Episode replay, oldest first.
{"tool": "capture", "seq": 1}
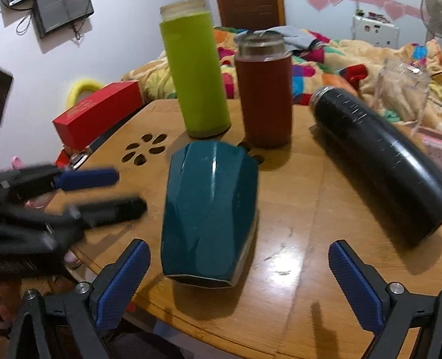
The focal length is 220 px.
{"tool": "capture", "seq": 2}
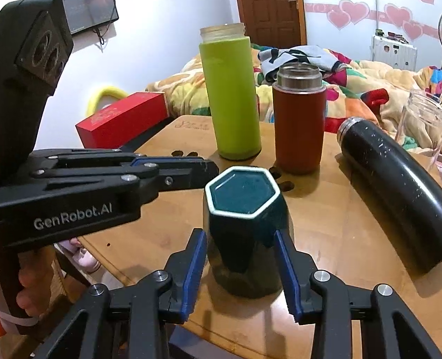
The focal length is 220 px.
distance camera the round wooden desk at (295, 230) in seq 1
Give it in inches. approx. 6.6 in
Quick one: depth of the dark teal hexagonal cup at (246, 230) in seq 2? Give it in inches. approx. 4.4 in
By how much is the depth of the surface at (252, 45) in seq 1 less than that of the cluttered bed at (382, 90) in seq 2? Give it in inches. 11.0 in
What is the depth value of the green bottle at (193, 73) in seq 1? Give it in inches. approx. 8.7 in
